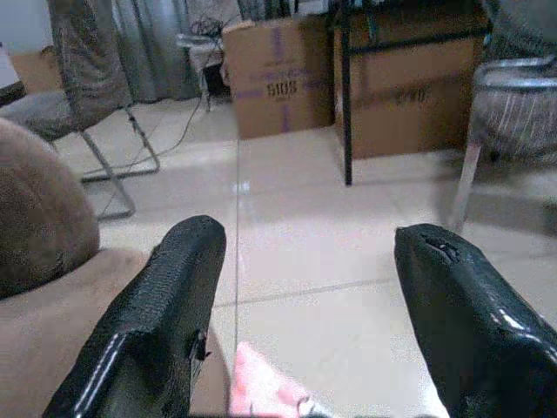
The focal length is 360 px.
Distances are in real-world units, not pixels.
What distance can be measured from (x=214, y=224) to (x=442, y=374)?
6.5 centimetres

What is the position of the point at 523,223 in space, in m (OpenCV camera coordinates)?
(0.683, 0.036, 0.988)

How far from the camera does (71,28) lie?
39.05 inches

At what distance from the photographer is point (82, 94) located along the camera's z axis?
3.547ft

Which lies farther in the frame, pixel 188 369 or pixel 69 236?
pixel 69 236

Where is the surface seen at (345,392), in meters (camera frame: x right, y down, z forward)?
(0.123, 0.347, 0.673)

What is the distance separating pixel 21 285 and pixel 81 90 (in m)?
0.808

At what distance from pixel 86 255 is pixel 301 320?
0.483m

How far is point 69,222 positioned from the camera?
51.3 centimetres

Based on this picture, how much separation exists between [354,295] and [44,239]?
0.652 m

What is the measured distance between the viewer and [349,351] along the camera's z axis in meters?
0.742

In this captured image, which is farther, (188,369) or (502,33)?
(502,33)

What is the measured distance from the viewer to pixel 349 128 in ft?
3.859

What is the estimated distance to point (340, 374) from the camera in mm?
703

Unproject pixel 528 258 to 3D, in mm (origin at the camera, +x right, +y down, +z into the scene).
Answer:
(621, 119, 879)

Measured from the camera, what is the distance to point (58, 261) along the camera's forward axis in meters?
0.497

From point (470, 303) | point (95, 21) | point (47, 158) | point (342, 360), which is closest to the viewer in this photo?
point (470, 303)

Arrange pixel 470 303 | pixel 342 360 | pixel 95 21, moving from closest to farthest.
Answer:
pixel 470 303
pixel 342 360
pixel 95 21

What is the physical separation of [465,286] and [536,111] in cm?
81.2

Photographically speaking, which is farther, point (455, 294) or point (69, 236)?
point (69, 236)

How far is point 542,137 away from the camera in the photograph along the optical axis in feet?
2.282

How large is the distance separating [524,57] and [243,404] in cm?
102.5

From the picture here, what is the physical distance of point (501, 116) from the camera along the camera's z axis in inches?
28.39
